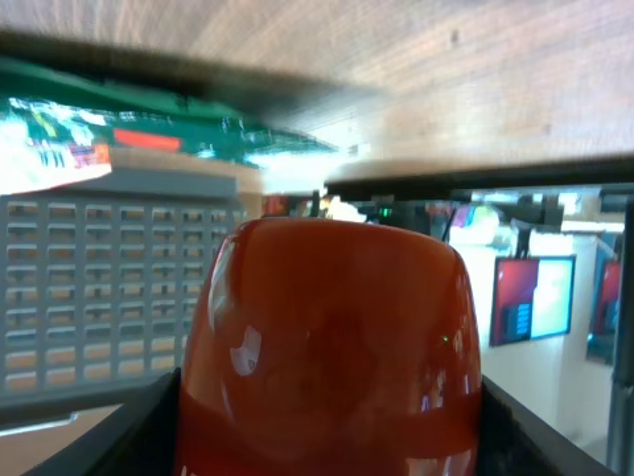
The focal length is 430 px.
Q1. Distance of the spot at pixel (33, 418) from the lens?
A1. 44.8 centimeters

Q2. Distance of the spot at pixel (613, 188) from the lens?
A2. 27.3 centimeters

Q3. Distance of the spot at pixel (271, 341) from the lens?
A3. 7.3 centimeters

